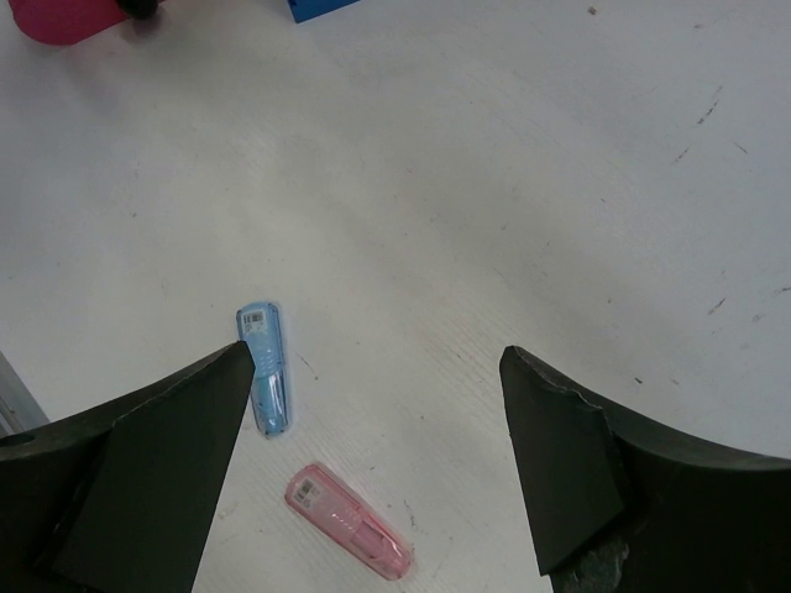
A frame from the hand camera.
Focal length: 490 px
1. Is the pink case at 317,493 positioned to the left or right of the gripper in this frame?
From the hand's current position, the pink case at 317,493 is to the left.
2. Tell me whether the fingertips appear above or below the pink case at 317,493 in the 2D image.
The fingertips appear above the pink case at 317,493 in the 2D image.
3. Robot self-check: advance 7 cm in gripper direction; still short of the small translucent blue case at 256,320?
yes
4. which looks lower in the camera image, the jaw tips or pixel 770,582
Pixel 770,582 is lower in the camera image.
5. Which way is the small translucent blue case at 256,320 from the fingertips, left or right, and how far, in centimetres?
The side-to-side move that centers the gripper on the small translucent blue case at 256,320 is 8.5 cm to the left.
